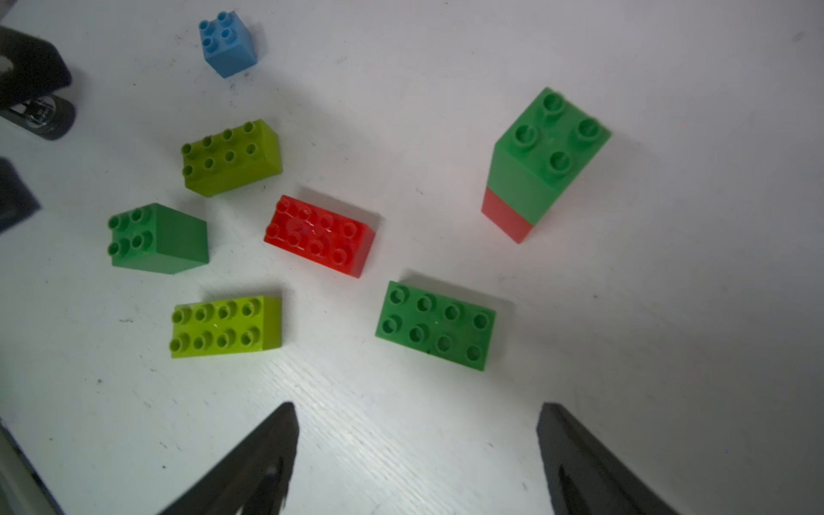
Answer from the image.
**If I drag the lime brick at 233,158 straight away from the dark green brick at 442,326, which way does it move in the image, right or left?**
left

**Which of the dark green brick at 442,326 or the lime brick at 233,158 would a right-to-left scan of the image pass over second?**
the lime brick

**In a y-up frame laid over the photo, is the y component of the offset vector from the lime brick at 233,158 toward the dark green brick at 442,326 positive or negative?**
negative

